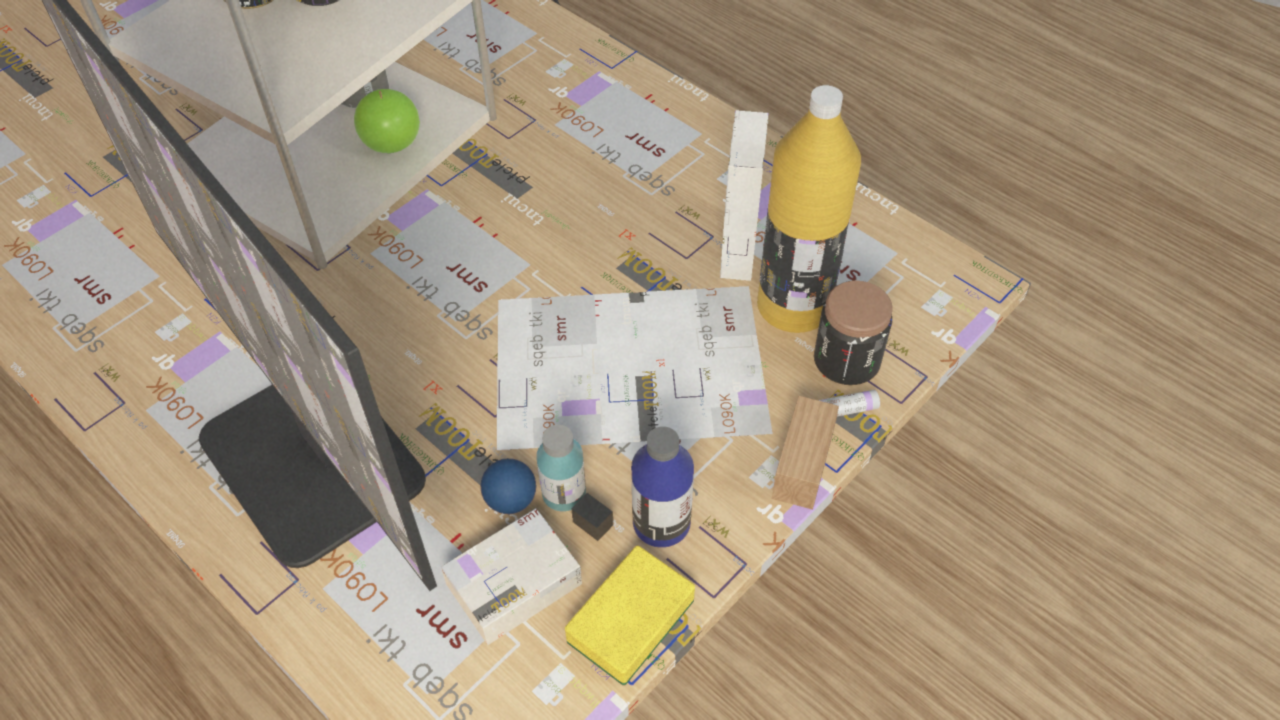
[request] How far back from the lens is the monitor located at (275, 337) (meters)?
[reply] 0.94 m
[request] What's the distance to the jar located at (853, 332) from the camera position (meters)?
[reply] 1.21 m
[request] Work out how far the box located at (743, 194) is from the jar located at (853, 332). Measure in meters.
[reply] 0.20 m
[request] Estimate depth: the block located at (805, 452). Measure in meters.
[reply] 1.17 m
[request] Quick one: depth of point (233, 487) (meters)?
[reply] 1.20 m
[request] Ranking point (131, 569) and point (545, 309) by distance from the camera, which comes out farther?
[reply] point (131, 569)
